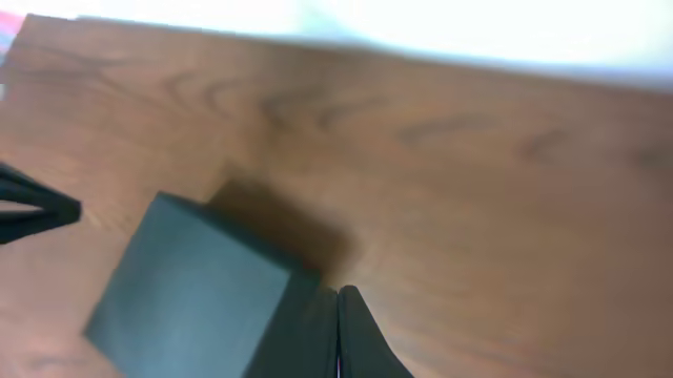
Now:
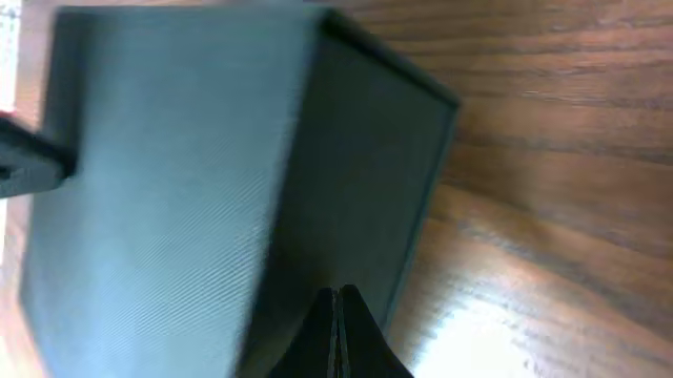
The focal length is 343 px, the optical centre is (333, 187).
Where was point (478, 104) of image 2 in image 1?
[324, 276]
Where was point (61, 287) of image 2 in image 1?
[142, 328]
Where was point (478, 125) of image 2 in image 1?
[323, 283]
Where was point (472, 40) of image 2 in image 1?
[325, 254]
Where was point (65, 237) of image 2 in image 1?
[150, 305]
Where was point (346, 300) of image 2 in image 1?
on the gripper
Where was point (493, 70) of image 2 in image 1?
[329, 266]
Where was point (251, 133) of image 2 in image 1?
[264, 291]
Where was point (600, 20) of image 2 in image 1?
[355, 262]
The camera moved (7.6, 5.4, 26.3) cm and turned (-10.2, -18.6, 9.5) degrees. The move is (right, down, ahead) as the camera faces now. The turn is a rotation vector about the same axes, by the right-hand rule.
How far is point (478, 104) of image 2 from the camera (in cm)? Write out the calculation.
Same point in image 1: (324, 276)
Lens distortion: small
With the camera's turn undone = (324, 276) rotated by (10.2, 18.6, -9.5) degrees = (447, 206)
Shift in y = 206 − 104 = 102 px
Pixels from centre = 206 − 187 = 19 px
Depth = (focal length × move down − pixels from centre × move ahead) ÷ shift = (343 × 5.4 − 19 × 26.3) ÷ 102 = (1852.2 − 499.7) ÷ 102 = 1352.5 ÷ 102 = 13.3 cm
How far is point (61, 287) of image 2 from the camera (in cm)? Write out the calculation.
Same point in image 1: (142, 328)
Lens distortion: small
With the camera's turn undone = (142, 328) rotated by (10.2, 18.6, -9.5) degrees = (292, 267)
Shift in x = 292 − 61 = 231 px
Pixels from centre = 292 − 333 = -41 px
Depth = (focal length × move right − pixels from centre × move ahead) ÷ shift = (343 × 7.6 − (-41) × 26.3) ÷ 231 = (2606.8 − (-1078.3)) ÷ 231 = 3685.1 ÷ 231 = 16.0 cm
